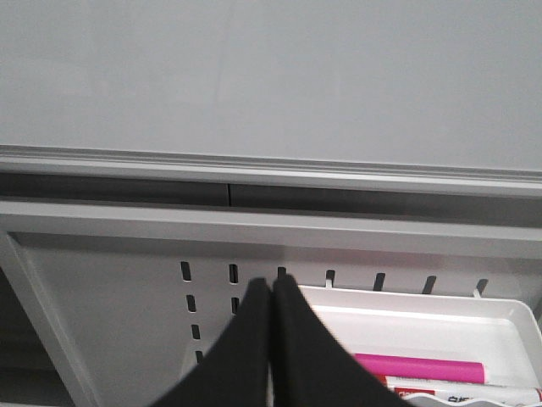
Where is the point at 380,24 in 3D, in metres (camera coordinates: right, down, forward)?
(0.054, -0.086, 0.212)

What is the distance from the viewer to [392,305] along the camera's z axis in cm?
34.1

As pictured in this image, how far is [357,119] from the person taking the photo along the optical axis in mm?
243

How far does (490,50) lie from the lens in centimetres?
21.6

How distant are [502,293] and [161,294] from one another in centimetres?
28.3

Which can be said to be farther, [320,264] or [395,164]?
[320,264]

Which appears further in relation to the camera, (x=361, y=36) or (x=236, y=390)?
(x=361, y=36)

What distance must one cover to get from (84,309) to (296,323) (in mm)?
351

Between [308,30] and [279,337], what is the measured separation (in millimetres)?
174

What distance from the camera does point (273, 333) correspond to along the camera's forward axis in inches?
3.51

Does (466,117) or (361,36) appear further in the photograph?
(466,117)

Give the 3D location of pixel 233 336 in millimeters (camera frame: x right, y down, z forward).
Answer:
(-8, 28, 82)

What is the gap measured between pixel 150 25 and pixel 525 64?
0.651 ft

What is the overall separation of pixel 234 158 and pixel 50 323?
0.255 meters

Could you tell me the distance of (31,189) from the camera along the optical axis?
11.81 inches

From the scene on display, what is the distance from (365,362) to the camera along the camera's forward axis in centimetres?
30.4

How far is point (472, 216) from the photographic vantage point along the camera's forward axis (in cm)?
28.7

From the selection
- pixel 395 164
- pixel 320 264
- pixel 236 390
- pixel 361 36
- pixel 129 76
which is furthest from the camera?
pixel 320 264

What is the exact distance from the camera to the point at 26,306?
36.9 centimetres

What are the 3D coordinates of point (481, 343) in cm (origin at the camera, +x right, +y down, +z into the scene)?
(15.9, 11.4, 32.1)

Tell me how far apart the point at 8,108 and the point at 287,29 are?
0.577 ft

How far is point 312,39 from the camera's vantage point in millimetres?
218

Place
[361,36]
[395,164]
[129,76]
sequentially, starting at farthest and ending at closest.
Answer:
[395,164], [129,76], [361,36]
